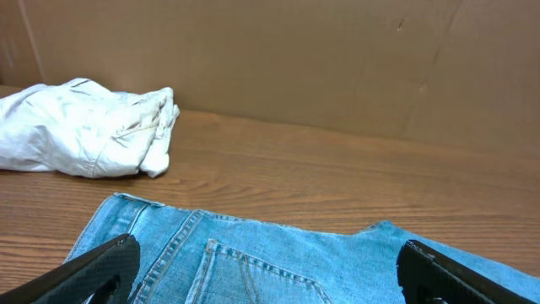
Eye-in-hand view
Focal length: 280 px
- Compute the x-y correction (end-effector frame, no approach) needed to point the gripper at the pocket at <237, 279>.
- Adjust 3.2 cm left and 14.5 cm down.
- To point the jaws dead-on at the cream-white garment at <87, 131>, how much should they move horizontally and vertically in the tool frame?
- Go 24.7 cm left and 6.2 cm down.
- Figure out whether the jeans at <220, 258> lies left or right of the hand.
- I'd say left.
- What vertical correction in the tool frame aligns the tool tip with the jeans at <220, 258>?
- You need 14.2 cm down.
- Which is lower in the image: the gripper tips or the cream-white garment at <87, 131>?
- In the image, the gripper tips appear lower than the cream-white garment at <87, 131>.
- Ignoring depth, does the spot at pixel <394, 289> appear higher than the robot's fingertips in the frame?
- No.
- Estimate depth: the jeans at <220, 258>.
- I'd say 27.2 cm.
